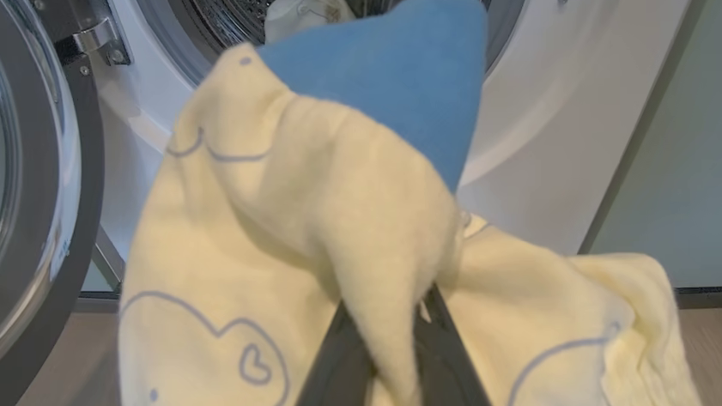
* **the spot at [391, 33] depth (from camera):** 98 millimetres
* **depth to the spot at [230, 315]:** 97 millimetres
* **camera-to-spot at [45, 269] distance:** 265 millimetres
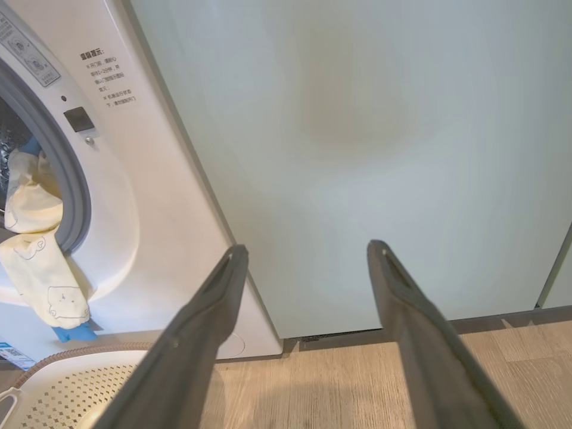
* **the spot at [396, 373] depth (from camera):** 484 millimetres
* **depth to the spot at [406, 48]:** 229 millimetres
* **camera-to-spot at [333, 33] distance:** 228 millimetres
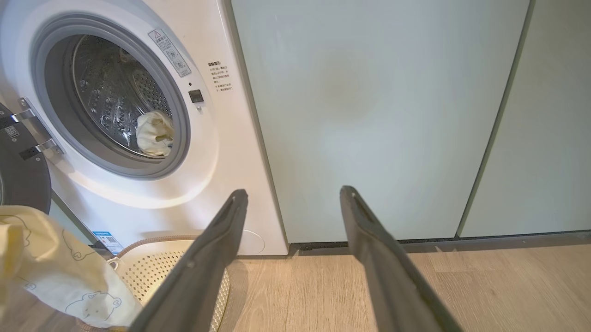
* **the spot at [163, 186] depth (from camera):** 556 millimetres
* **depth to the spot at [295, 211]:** 534 millimetres
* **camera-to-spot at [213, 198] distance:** 533 millimetres
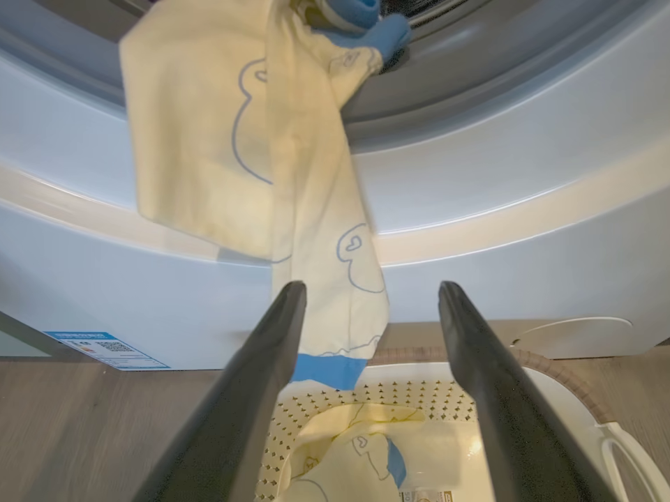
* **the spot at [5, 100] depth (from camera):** 158 millimetres
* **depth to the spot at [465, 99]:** 144 millimetres
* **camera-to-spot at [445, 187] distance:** 181 millimetres
